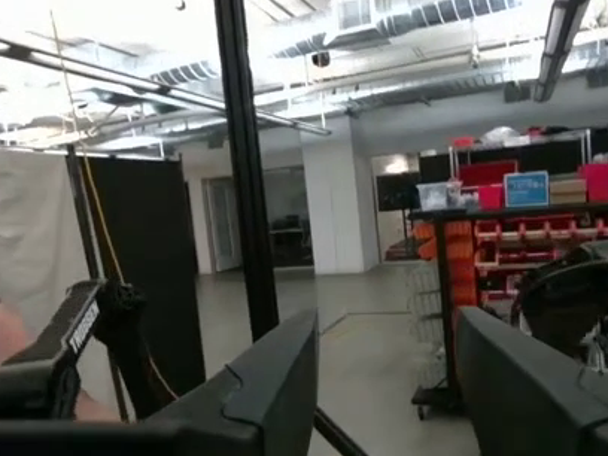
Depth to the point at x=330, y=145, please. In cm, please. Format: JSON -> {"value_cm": 579.3}
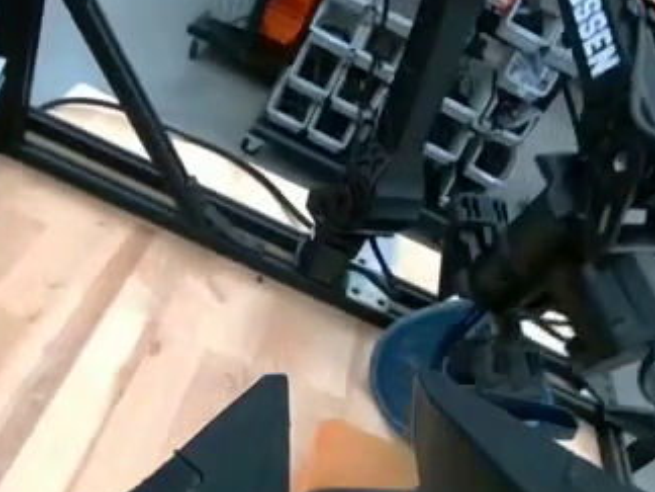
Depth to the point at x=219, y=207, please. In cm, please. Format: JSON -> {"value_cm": 72.5}
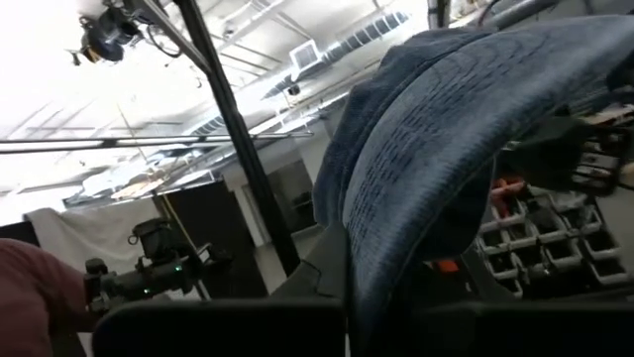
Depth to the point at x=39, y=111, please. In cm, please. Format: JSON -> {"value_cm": 316.8}
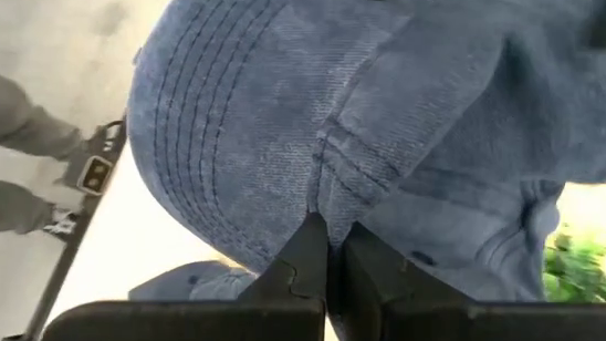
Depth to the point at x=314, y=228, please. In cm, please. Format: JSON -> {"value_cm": 9.2}
